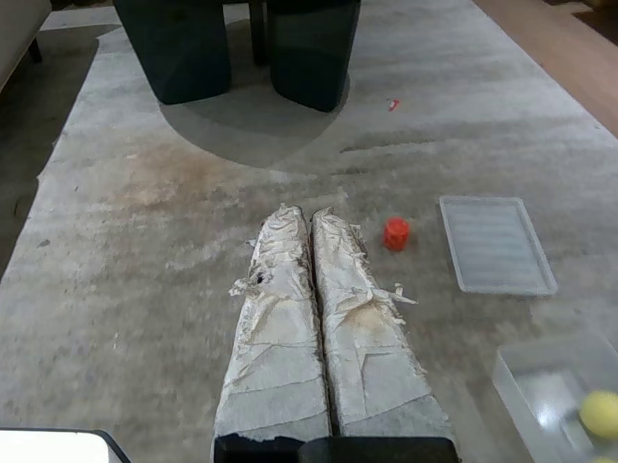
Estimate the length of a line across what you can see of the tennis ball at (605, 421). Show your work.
True span ≈ 6.8 cm
Edge pixels: (600, 437), (615, 393)
Apparent span = √((615 - 600)² + (437 - 393)²) = 46 px
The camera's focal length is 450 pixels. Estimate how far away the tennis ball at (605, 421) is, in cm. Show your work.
Depth = focal length · true span / apparent span = 450 · 6.8 / 46 = 66.5 cm
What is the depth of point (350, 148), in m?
1.190
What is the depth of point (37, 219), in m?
1.081
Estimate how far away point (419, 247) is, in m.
0.944
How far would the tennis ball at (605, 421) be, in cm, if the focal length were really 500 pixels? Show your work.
Depth = focal length · true span / apparent span = 500 · 6.8 / 46 = 73.9 cm
